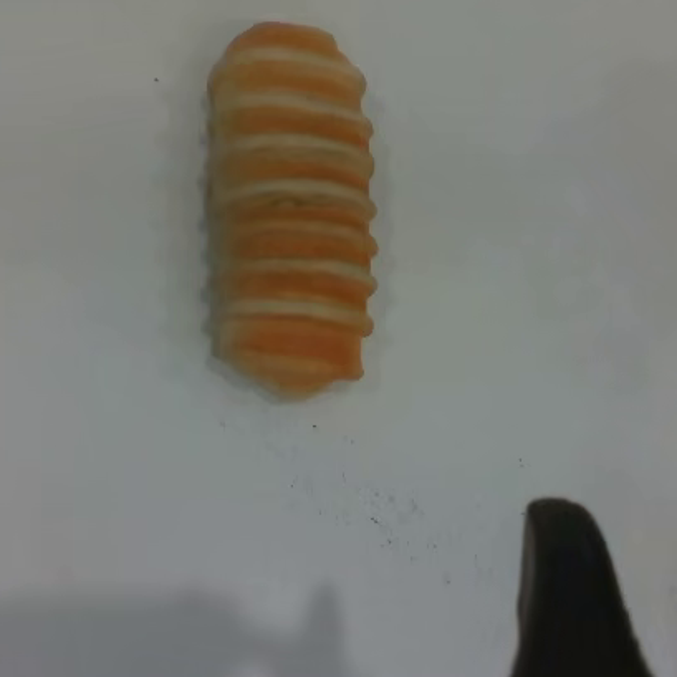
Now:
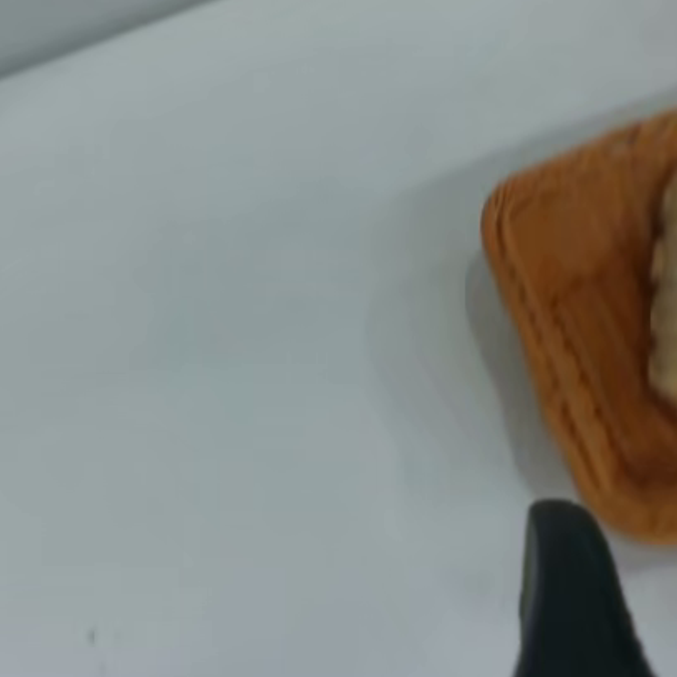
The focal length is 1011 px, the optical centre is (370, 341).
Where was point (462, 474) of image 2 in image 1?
[441, 352]
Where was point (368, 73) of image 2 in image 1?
out of view
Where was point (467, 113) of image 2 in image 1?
out of view
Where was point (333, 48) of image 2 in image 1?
out of view
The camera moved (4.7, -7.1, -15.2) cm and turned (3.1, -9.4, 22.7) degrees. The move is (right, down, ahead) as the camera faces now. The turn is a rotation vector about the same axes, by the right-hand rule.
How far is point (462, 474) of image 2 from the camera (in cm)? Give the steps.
Match in image 1: (441, 352)
Lens distortion: small
Without the rotation = (441, 352) rotated by (-3.1, 9.4, -22.7) degrees = (617, 344)
Disparity in x = 617 - 462 = 155 px
Pixels from centre = 617 - 370 = 247 px
Depth = (focal length · move right - pixels from centre · move ahead) / disparity = (1011 · 4.7 - 247 · (-15.2)) / 155 = (4751.7 - (-3754.4)) / 155 = 8506.1 / 155 = 54.9 cm
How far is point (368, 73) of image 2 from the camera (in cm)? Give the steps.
Match in image 1: out of view, so can't triangulate
Depth ≈ 64.2 cm
